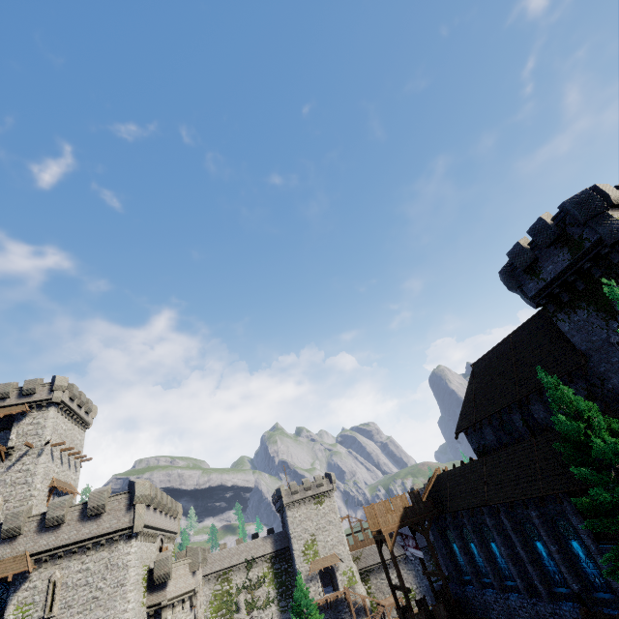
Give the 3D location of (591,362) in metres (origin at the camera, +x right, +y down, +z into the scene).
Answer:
(18.12, 3.39, 19.89)

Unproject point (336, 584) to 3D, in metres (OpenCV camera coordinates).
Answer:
(4.51, 46.70, 52.53)

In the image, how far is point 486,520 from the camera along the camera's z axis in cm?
2523

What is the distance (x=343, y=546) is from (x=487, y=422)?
43.7 meters

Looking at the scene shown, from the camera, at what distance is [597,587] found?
18312mm

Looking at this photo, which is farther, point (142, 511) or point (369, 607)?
point (369, 607)

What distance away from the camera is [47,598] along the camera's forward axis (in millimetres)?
23719

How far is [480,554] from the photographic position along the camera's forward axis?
86.5 feet

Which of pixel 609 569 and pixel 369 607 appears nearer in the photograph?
pixel 609 569

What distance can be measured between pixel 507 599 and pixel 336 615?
38569 millimetres

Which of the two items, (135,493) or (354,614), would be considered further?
(354,614)

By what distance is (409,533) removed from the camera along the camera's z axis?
29.5m

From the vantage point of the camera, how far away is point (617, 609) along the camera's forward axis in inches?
683

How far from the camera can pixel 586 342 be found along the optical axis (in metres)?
20.0

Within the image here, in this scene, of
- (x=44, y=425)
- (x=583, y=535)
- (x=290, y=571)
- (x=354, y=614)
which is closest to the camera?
(x=583, y=535)

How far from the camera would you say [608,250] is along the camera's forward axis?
59.2ft

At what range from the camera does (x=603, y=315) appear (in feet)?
62.4

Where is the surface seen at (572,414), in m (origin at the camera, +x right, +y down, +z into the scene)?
(13.02, 5.20, 15.34)

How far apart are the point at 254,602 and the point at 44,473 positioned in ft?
132

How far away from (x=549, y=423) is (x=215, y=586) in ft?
190

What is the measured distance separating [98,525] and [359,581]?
46.8m

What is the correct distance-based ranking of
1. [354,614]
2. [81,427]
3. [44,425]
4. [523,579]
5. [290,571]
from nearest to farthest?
[523,579] → [44,425] → [81,427] → [354,614] → [290,571]

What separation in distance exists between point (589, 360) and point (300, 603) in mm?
41702
